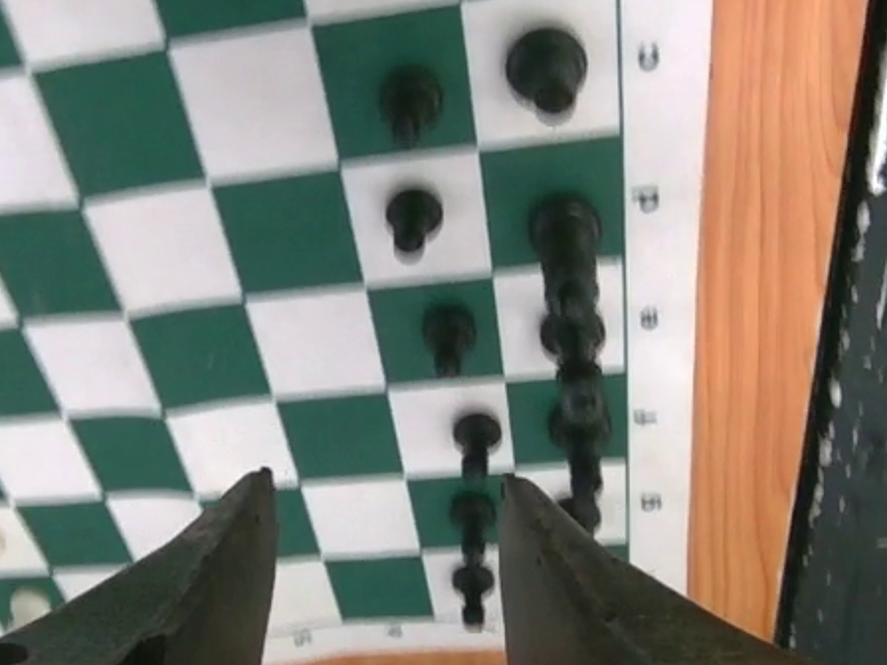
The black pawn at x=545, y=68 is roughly two centimetres across.
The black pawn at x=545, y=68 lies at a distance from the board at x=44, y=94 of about thirteen centimetres.
